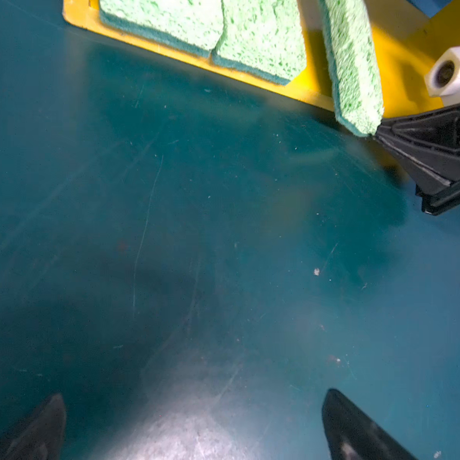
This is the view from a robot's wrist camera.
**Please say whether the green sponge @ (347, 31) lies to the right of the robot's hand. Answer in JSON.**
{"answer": true}

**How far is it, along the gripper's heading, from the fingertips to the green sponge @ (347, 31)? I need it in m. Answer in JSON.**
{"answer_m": 0.194}

